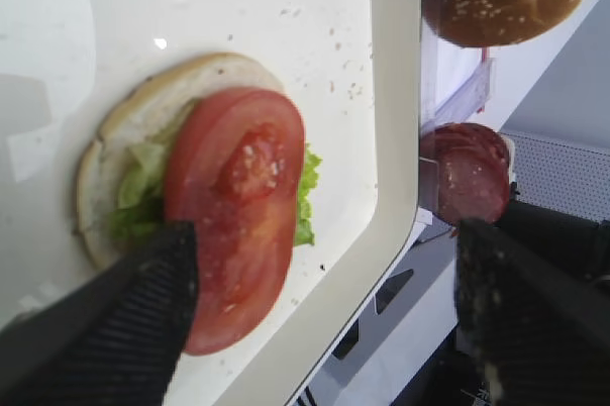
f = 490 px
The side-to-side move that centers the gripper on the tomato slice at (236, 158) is 2.8 cm to the left.
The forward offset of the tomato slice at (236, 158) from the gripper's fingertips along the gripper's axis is 4.0 cm.
